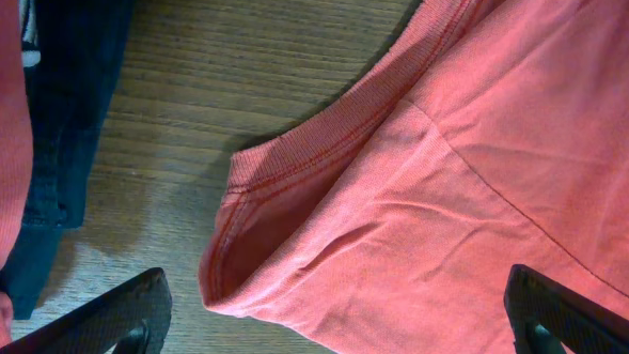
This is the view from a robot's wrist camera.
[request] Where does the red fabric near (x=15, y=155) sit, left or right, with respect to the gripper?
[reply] Left.
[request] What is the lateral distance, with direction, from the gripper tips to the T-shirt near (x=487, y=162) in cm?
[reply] 7.0 cm right.
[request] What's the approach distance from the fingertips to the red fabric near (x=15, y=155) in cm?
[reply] 2.1 cm.
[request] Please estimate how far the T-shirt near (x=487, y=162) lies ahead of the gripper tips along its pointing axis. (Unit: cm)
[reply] 7.7 cm.
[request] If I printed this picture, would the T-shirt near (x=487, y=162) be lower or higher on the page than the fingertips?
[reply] Higher.
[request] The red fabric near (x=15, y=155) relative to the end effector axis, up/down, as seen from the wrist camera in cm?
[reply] 2.9 cm up.
